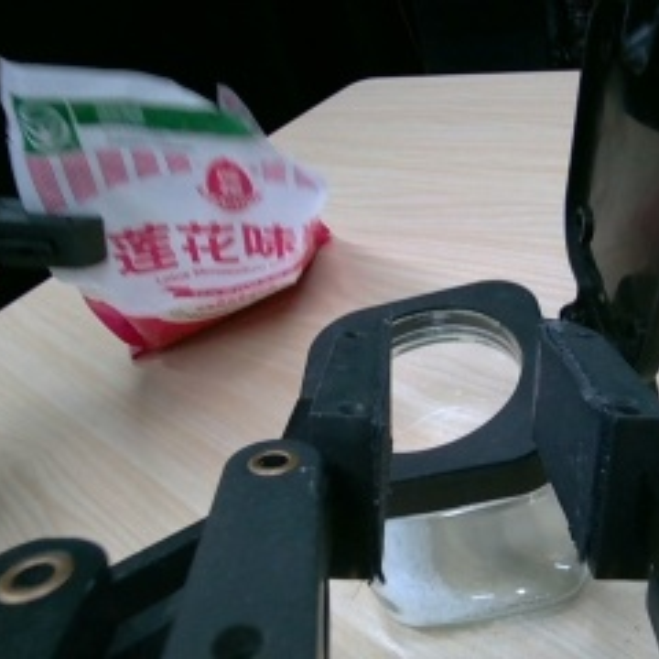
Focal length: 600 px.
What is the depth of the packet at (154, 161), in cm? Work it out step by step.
Actual size ≈ 12.2 cm
Opposite edges: (108, 69), (230, 312)
Apparent size = √((230 - 108)² + (312 - 69)²) = 272 px
Depth = focal length · actual size / apparent size = 600 · 12.2 / 272 = 26.9 cm
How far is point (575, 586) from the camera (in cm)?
19.1
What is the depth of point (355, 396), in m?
0.08
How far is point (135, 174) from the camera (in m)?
0.25
